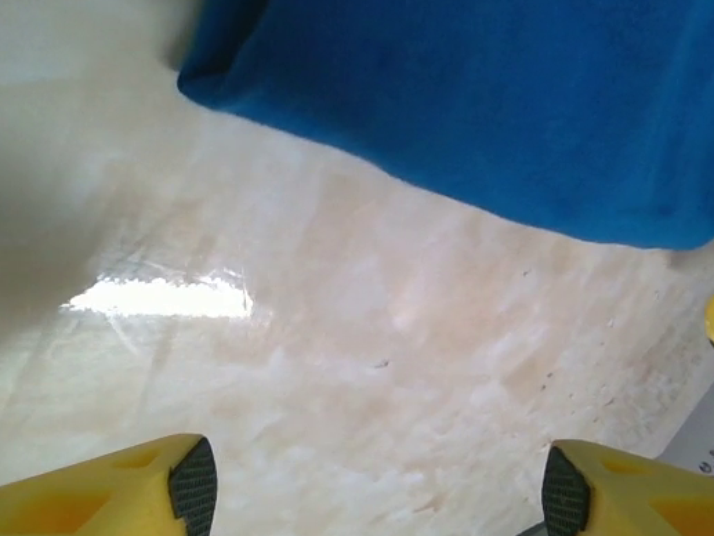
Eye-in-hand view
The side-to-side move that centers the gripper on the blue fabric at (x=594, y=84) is 6 cm to the right.
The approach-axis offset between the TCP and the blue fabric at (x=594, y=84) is 8 cm.
